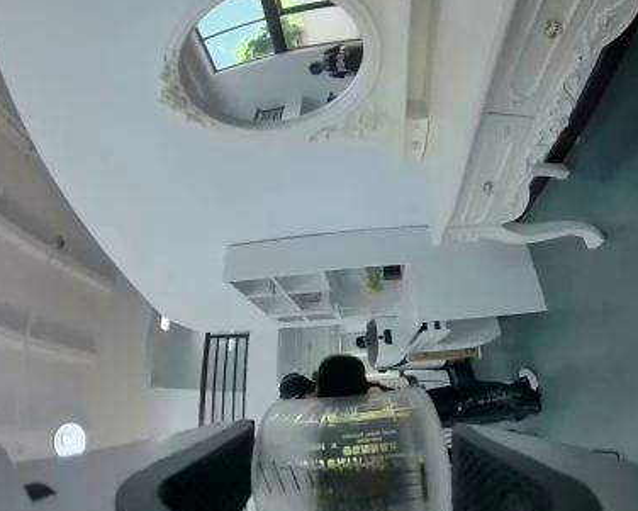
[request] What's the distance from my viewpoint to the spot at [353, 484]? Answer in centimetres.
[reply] 7.3 cm
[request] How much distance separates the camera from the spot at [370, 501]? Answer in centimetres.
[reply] 6.9 cm
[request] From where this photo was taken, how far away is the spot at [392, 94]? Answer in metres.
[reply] 0.779 m
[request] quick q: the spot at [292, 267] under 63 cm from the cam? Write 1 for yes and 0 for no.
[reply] 0
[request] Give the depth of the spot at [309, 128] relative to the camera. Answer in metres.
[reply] 0.911 m
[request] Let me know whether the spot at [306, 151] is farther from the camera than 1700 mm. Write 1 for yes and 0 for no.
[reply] 0
